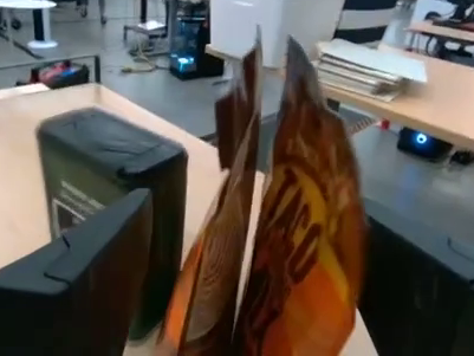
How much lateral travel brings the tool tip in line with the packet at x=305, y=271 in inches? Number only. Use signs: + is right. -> 0.4
